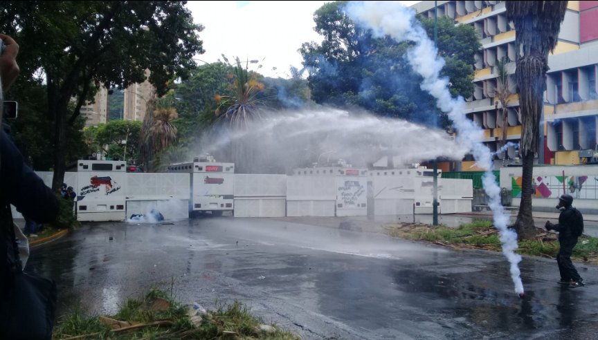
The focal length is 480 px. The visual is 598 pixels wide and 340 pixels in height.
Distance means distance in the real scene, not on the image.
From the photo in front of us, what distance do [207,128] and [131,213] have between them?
14097mm

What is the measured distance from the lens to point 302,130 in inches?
1289

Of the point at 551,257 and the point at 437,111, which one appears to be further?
the point at 437,111

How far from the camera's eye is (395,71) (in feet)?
85.6

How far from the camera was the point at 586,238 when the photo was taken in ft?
46.4

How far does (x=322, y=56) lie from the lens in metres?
30.8

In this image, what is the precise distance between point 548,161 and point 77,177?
31.7 metres

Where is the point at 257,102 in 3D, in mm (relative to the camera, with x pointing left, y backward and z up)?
(2887, -33656, 4731)

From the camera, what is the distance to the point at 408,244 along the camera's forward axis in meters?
15.2

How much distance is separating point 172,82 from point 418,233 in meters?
13.9

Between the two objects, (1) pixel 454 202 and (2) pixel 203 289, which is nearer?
(2) pixel 203 289

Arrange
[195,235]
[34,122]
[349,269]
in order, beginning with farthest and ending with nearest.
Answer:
1. [34,122]
2. [195,235]
3. [349,269]

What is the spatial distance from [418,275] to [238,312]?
505 cm

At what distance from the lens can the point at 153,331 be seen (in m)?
5.04

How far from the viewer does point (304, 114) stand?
3419 centimetres

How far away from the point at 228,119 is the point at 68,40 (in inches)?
734

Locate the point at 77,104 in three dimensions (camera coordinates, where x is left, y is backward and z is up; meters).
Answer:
(10.60, -23.02, 3.14)

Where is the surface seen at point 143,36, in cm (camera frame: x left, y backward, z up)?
(597, -1845, 515)

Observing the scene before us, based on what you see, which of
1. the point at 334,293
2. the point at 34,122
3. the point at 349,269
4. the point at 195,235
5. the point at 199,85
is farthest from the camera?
the point at 199,85

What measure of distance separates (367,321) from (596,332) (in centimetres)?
293

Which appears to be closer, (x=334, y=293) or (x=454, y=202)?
(x=334, y=293)

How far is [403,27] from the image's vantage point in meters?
14.6

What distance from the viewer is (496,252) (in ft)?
44.2
